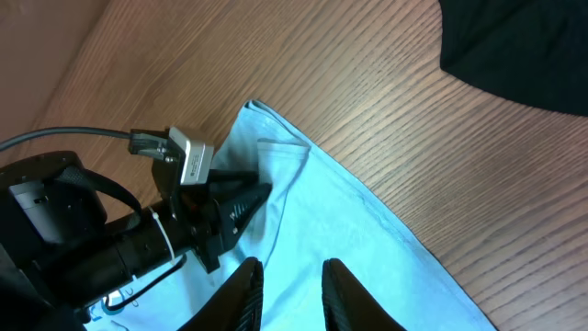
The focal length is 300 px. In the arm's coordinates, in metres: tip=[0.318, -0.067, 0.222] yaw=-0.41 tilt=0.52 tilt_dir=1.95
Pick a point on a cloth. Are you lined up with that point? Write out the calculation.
Cloth: at (323, 220)
Going straight down, the gripper lands at: (375, 184)
Error right in the image ~ -0.054 m
Error up in the image ~ -0.044 m
Image right, in the arm's axes = (cos(yaw), sin(yaw)) = (cos(-0.41), sin(-0.41)) = (0.917, -0.399)
Image up, in the arm's axes = (-sin(yaw), cos(yaw)) = (0.399, 0.917)
Move = error right * image right + error up * image up = -0.054 * (0.917, -0.399) + (-0.044) * (0.399, 0.917) = (-0.067, -0.019) m
Target = tip + move = (0.318, -0.067) + (-0.067, -0.019) = (0.251, -0.086) m
Distance to move = sqrt((-0.067)**2 + (-0.019)**2) = 0.070 m
Lined up (within 0.02 m)? 0.070 >= 0.02, so no
